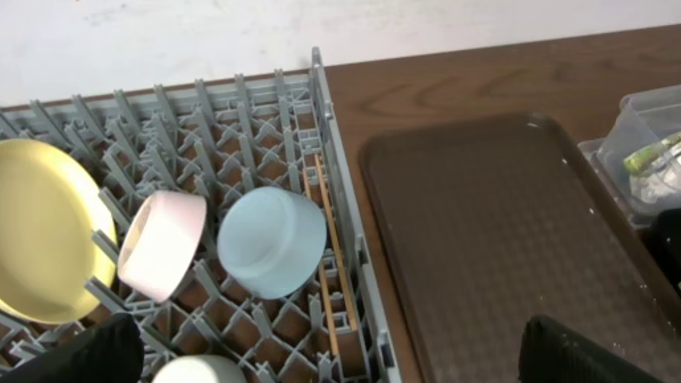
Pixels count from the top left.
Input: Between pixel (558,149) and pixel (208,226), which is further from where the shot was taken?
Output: pixel (558,149)
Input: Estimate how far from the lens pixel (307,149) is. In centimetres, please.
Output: 59.6
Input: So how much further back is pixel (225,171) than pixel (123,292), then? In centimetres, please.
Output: 9.5
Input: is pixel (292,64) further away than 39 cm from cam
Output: Yes
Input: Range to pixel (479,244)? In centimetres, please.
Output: 52.9
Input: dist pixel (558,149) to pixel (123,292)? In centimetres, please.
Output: 59.5
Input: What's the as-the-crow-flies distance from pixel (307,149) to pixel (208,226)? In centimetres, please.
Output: 17.1
